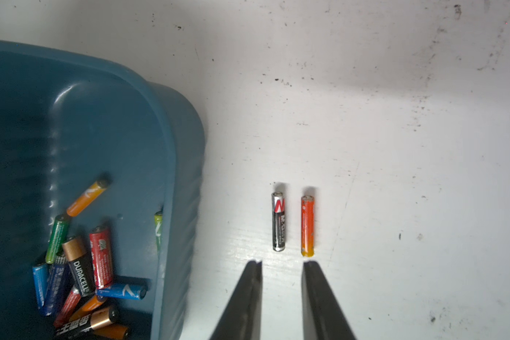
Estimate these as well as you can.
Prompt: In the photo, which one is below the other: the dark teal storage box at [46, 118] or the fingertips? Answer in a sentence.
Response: The fingertips appear below the dark teal storage box at [46, 118] in the photo.

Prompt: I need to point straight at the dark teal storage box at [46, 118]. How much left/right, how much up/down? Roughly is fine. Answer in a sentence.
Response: The move is 0.20 metres left and 0.01 metres up.

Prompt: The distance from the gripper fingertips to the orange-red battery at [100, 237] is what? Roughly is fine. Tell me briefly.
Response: Around 0.19 metres, I'd say.

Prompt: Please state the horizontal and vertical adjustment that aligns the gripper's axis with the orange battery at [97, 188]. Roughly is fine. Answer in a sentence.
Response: Aligning the claw with the orange battery at [97, 188] in the gripper's frame takes 0.15 metres left and 0.04 metres down.

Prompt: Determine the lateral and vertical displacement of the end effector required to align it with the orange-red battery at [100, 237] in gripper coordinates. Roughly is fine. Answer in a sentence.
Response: Aligning the claw with the orange-red battery at [100, 237] in gripper coordinates takes 0.15 metres left and 0.08 metres down.

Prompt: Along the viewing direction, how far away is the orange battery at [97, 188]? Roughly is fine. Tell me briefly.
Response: Around 0.21 metres.

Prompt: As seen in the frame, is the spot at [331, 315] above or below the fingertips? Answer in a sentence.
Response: The spot at [331, 315] appears below the fingertips in the frame.

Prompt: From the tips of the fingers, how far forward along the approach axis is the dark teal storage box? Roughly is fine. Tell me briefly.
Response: 0.13 metres forward.

